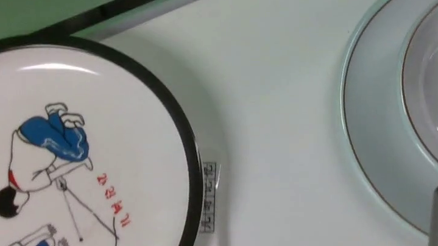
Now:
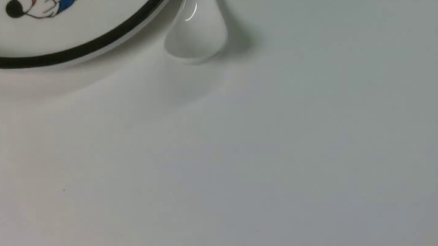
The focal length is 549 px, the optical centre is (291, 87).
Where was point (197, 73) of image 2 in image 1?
out of view
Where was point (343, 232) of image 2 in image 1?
out of view
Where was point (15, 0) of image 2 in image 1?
out of view
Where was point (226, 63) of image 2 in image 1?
out of view
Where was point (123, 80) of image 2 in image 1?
out of view
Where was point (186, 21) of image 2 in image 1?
out of view
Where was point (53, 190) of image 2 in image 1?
out of view
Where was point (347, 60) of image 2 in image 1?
out of view
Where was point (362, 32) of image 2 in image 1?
out of view
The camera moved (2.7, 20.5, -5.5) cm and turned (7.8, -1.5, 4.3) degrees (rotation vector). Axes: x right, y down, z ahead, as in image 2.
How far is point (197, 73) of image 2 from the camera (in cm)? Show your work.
Same point in image 1: out of view, so can't triangulate
Depth ~ 33.2 cm
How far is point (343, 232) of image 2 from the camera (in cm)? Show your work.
Same point in image 1: out of view, so can't triangulate
Depth ~ 29.5 cm
